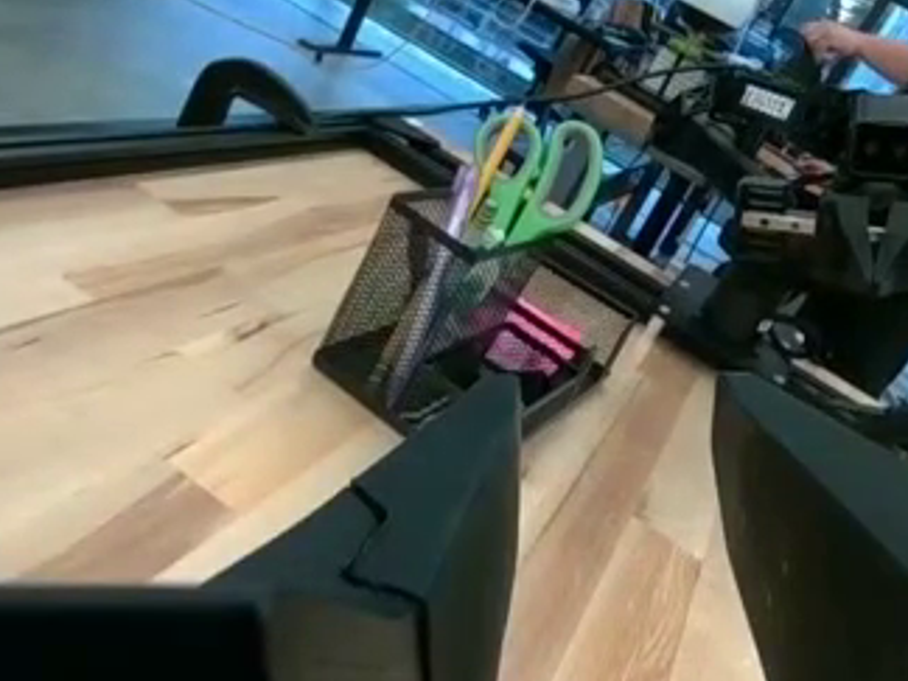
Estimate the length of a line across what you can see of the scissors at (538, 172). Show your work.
Actual size ≈ 6.0 cm
Endpoints: (538, 127), (538, 239)
Size in the image = 239 − 127 = 112 px
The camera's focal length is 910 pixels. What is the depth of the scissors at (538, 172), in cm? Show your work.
Distance = focal length × actual size / size in the image = 910 × 6.0 / 112 = 48.8 cm
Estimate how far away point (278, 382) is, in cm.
43.6
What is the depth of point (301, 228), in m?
0.612
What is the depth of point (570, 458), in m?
0.509
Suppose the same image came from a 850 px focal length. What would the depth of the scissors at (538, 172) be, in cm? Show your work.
Distance = focal length × actual size / size in the image = 850 × 6.0 / 112 = 45.5 cm
